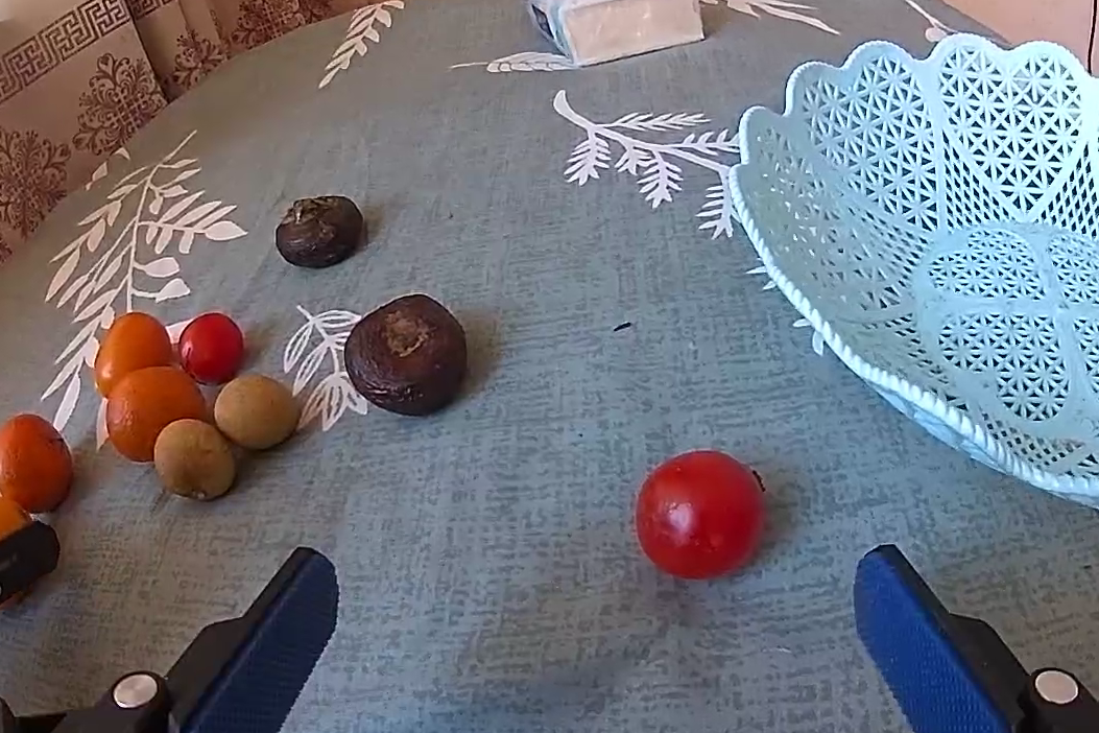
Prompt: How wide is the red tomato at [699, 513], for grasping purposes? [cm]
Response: 3 centimeters wide.

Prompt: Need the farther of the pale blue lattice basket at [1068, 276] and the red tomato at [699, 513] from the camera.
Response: The pale blue lattice basket is the farther one.

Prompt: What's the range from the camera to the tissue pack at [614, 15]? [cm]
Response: Roughly 35 centimeters.

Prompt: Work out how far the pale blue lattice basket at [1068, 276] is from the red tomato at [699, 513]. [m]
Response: Best guess: 0.16 meters.

